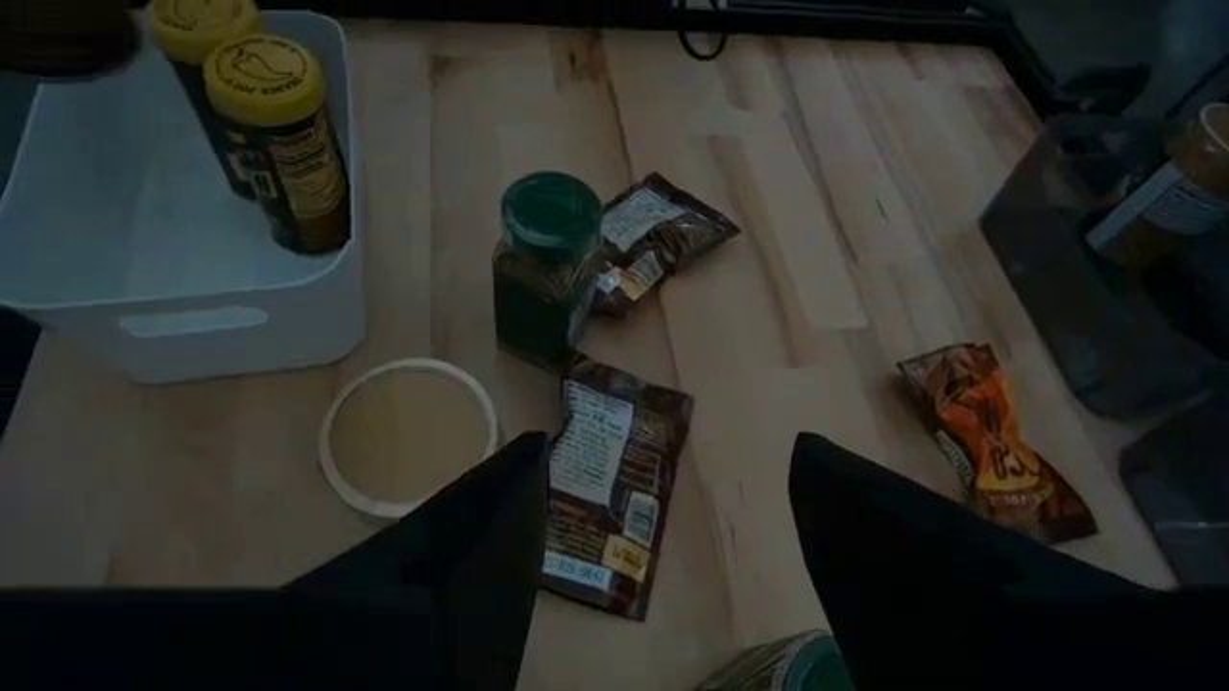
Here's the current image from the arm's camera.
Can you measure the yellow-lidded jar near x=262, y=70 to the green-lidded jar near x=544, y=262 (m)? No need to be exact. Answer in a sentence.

Measured point to point, the yellow-lidded jar near x=262, y=70 and the green-lidded jar near x=544, y=262 are 0.16 meters apart.

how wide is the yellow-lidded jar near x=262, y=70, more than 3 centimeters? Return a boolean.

True

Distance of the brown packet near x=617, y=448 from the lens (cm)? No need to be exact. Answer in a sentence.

The brown packet near x=617, y=448 lies at roughly 32 centimeters from the camera.

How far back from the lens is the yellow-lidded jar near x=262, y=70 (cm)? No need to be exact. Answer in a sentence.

The depth of the yellow-lidded jar near x=262, y=70 is 28 centimeters.

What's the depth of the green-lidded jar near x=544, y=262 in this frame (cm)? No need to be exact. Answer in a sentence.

In this image, the depth of the green-lidded jar near x=544, y=262 is roughly 28 centimeters.

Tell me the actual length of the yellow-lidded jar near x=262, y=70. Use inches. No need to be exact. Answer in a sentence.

Judging from the image, the yellow-lidded jar near x=262, y=70 is about 4 inches long.

